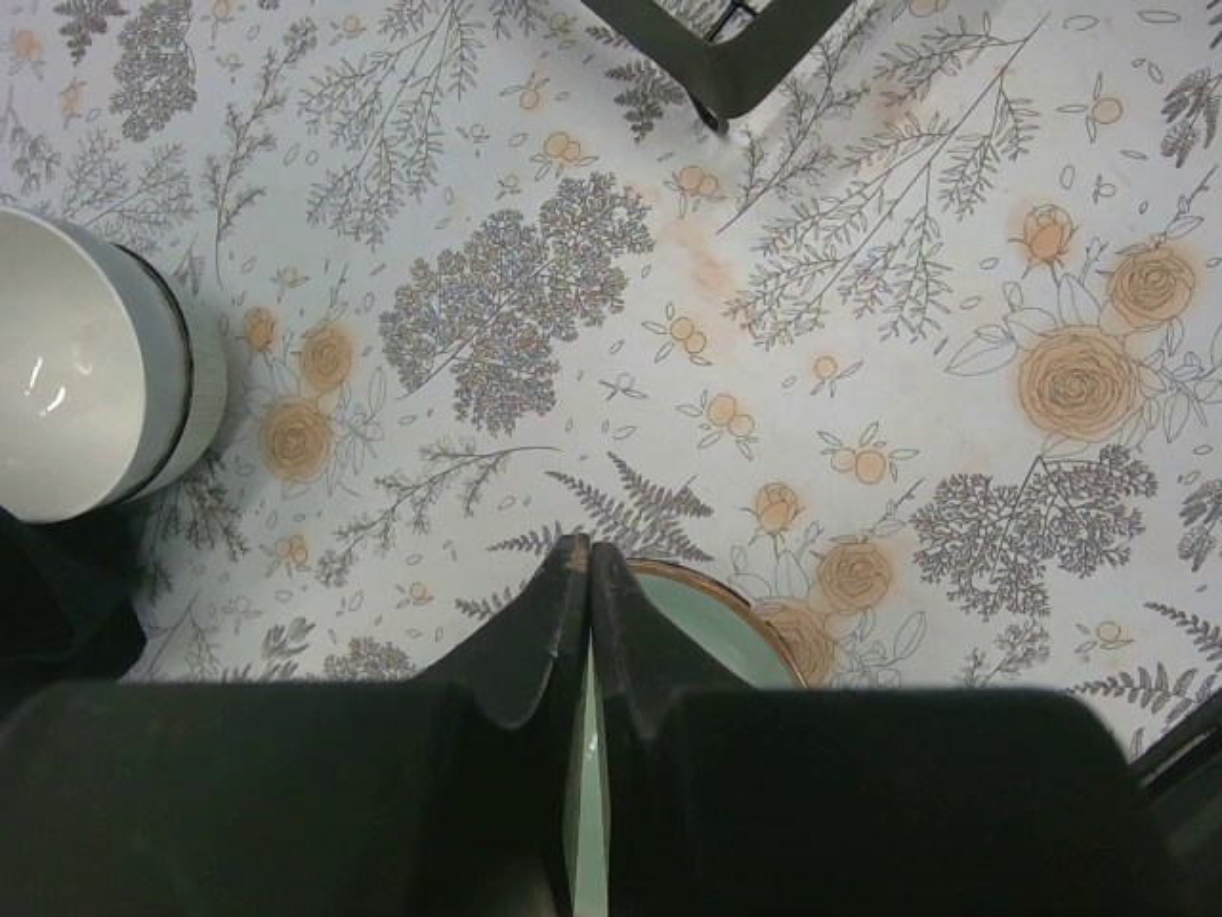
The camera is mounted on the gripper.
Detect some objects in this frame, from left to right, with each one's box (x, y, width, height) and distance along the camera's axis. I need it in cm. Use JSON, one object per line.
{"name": "white bowl", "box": [0, 208, 227, 315], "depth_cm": 32.6}
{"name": "dark metal rack", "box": [582, 0, 270, 132], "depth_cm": 24.5}

